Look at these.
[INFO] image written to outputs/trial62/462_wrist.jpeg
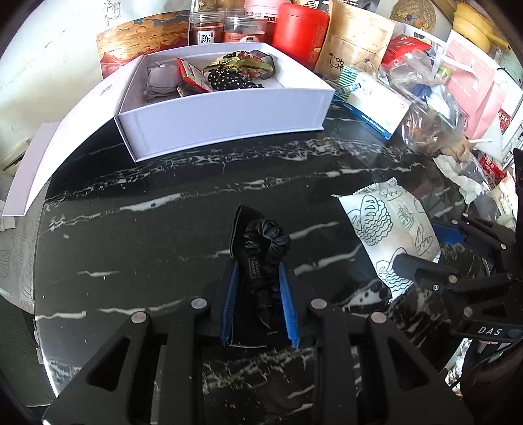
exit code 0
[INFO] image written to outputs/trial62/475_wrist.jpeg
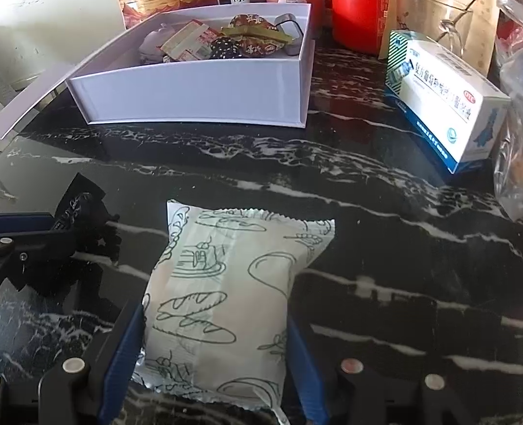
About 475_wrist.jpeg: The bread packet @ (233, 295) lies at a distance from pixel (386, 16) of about 35 centimetres.
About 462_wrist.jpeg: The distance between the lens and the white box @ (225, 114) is 18 centimetres.
